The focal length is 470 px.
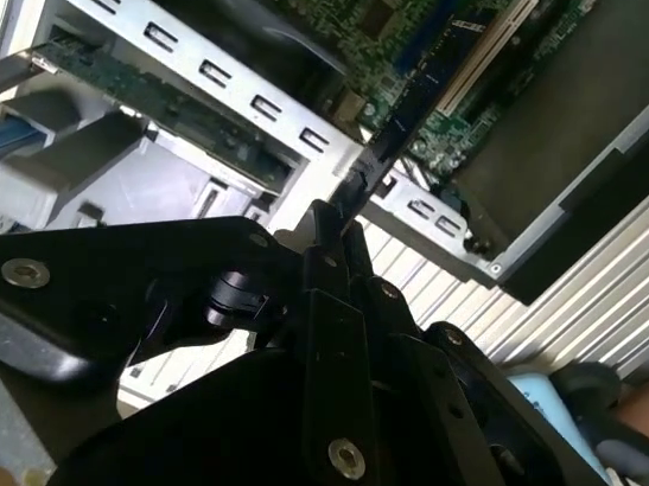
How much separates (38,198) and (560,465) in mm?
236

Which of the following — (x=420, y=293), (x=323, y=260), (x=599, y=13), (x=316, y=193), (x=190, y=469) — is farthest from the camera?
(x=420, y=293)

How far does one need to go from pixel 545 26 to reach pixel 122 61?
28.4cm

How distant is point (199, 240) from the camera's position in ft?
0.326

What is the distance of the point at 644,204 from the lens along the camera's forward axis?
387 mm

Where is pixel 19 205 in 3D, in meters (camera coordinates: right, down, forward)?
(-0.148, -0.018, 0.223)

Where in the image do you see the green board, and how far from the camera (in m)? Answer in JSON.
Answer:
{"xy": [411, 17], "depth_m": 0.308}

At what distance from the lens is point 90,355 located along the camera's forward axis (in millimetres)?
65

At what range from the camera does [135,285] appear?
0.080m

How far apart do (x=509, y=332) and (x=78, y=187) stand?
0.382 meters

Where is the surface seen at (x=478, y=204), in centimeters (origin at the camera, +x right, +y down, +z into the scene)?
(10.1, -2.5, 30.9)

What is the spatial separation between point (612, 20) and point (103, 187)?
1.204 ft

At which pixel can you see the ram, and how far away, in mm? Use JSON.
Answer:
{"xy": [383, 146], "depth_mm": 147}

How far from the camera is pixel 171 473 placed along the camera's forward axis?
58mm

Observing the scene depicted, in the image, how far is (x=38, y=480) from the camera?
5.9 centimetres

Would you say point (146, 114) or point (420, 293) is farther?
point (420, 293)

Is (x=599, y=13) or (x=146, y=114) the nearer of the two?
(x=146, y=114)

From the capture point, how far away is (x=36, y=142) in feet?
1.012

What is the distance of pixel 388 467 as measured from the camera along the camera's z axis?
0.072 metres
